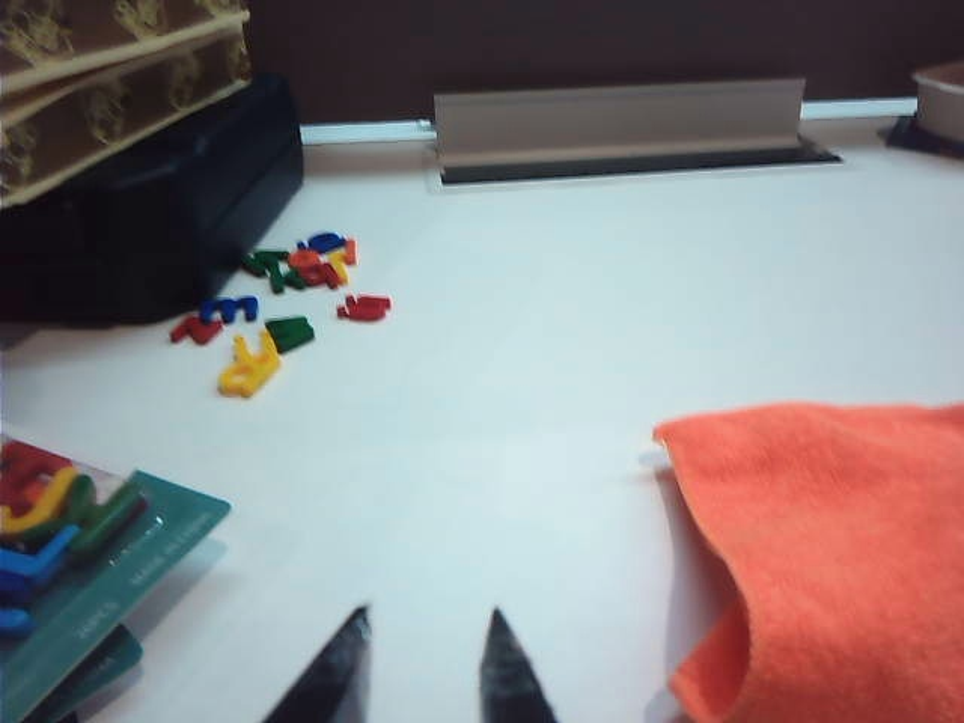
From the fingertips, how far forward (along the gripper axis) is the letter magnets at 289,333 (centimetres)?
about 28.4 cm

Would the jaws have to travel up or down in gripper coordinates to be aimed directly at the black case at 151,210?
down

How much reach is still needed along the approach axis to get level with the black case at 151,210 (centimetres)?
about 30.6 cm

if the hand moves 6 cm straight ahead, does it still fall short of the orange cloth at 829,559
yep

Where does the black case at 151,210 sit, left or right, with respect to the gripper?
left

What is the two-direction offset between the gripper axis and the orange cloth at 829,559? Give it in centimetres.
right 10.9 cm, down 7.3 cm

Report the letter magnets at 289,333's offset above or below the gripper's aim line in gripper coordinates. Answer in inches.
down 3.7 in

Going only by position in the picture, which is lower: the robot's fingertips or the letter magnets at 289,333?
the robot's fingertips

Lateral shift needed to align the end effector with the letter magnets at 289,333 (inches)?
left 4.4 in

